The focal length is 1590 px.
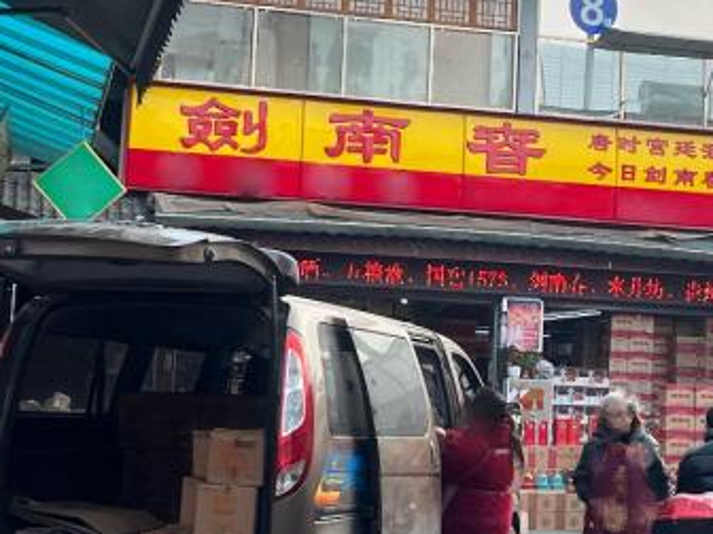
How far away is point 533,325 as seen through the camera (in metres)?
19.3

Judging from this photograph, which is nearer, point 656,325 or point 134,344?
point 134,344

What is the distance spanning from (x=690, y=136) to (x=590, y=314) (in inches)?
112

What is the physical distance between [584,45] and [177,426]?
14948 mm

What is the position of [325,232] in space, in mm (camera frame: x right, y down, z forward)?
(-358, -413, 18769)

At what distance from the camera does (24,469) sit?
331 inches

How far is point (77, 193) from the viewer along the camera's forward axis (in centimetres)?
1295

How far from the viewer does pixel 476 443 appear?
8.95 m

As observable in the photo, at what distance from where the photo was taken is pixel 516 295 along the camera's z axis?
19429mm

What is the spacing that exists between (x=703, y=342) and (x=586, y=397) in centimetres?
225

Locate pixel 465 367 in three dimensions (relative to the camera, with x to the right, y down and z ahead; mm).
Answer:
(740, 681, 10787)

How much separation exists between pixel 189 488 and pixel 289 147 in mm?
12228

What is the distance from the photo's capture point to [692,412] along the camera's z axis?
19.3 metres

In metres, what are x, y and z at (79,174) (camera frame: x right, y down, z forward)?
(-2.23, -0.75, 13.03)

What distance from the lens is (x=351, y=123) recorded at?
20.0 m

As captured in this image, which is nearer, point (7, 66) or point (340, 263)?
point (7, 66)

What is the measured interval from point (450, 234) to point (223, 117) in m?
3.17

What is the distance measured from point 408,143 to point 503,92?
8.60 ft

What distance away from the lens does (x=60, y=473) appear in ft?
28.4

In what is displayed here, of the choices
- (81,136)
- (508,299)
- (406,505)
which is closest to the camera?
(406,505)

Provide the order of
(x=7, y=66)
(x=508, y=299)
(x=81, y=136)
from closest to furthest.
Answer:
(x=7, y=66), (x=81, y=136), (x=508, y=299)

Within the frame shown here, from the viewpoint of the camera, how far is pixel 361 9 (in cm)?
2180

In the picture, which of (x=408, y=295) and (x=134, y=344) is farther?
(x=408, y=295)
